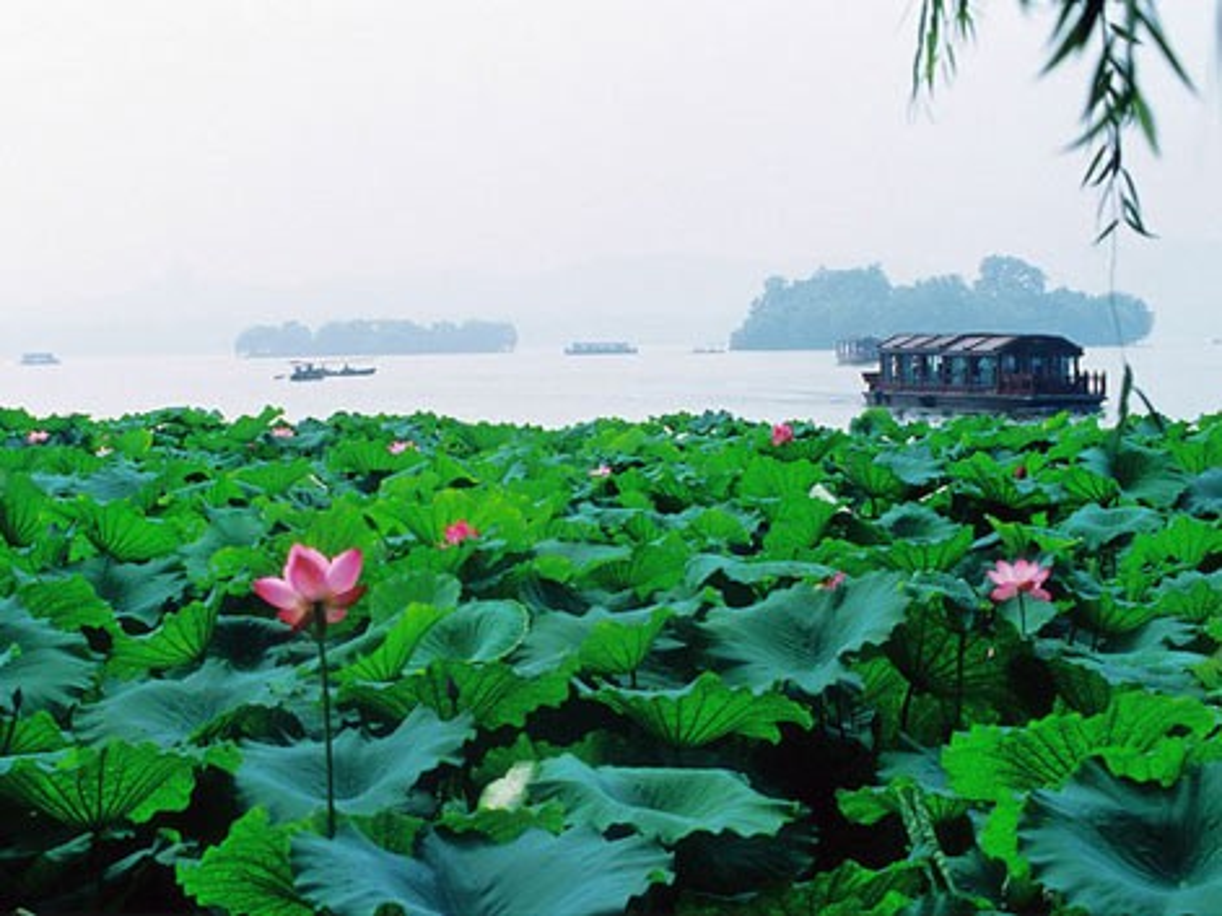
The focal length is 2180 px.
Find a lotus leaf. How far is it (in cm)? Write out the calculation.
Position in the image: (660, 800)
Endpoints: (533, 784), (792, 816)
Apparent span = √((792 − 533)² + (816 − 784)²) = 261 px
True span ≈ 50.1 cm
Depth = focal length × true span ÷ apparent span = 2180 × 50.1 ÷ 261 = 418.5 cm
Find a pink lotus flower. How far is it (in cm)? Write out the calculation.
Position in the image: (312, 587)
Endpoints: (263, 598), (359, 574)
Apparent span = √((359 − 263)² + (598 − 574)²) = 99 px
True span ≈ 19.0 cm
Depth = focal length × true span ÷ apparent span = 2180 × 19.0 ÷ 99 = 418.4 cm
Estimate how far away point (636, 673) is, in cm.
500.6
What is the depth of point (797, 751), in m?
4.795
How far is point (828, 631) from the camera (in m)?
5.115
